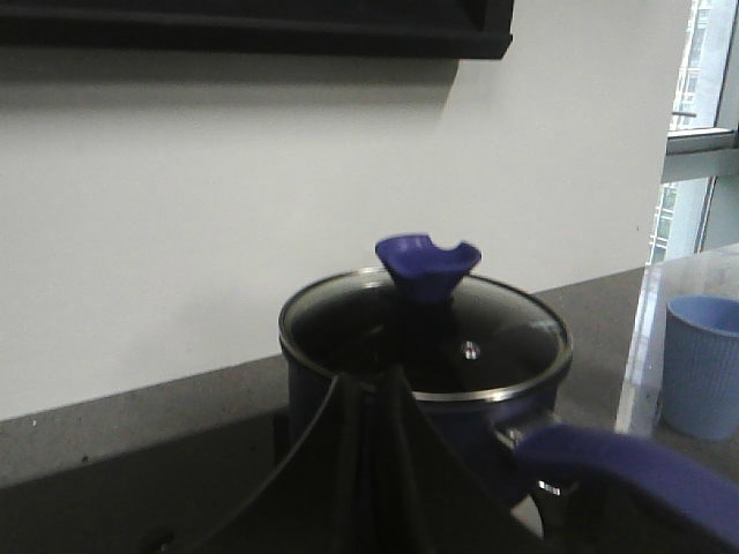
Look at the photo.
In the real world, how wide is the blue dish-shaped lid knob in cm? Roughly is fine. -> 5cm
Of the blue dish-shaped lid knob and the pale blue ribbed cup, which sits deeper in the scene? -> The pale blue ribbed cup
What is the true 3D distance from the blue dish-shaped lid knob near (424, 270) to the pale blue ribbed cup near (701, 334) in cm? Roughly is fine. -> 27cm
